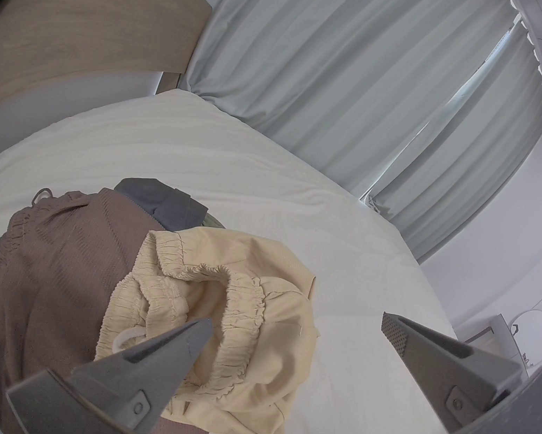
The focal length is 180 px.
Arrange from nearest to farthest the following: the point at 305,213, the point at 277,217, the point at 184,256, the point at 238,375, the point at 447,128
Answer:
1. the point at 238,375
2. the point at 184,256
3. the point at 277,217
4. the point at 305,213
5. the point at 447,128

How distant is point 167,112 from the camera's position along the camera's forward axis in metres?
0.56

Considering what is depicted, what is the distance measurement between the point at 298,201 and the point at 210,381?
561 millimetres

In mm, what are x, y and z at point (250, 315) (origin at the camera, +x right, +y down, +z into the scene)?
(-15, 63, 108)

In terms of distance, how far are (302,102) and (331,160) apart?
1.365ft

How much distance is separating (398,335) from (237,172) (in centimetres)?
52.0

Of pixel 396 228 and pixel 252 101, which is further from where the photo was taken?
pixel 396 228

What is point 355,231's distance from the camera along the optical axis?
71.7cm

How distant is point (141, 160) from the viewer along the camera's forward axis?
0.33m

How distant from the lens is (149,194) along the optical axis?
236 millimetres

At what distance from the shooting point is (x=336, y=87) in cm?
85.2

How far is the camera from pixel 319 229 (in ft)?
1.80

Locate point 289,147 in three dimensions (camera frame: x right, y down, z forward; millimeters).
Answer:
(108, -434, 1099)

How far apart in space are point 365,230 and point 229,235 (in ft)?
2.60

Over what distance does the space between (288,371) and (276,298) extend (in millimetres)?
55

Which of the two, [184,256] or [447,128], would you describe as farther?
[447,128]

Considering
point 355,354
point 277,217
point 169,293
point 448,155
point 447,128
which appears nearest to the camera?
point 169,293

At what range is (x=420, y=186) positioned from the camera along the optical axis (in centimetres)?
114.8

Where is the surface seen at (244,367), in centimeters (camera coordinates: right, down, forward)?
(-2.0, 9.9, 9.8)

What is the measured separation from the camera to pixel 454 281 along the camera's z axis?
1260 mm

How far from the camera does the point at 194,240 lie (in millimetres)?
199

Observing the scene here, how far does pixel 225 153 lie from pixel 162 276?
48.1cm

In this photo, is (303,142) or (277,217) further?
(303,142)
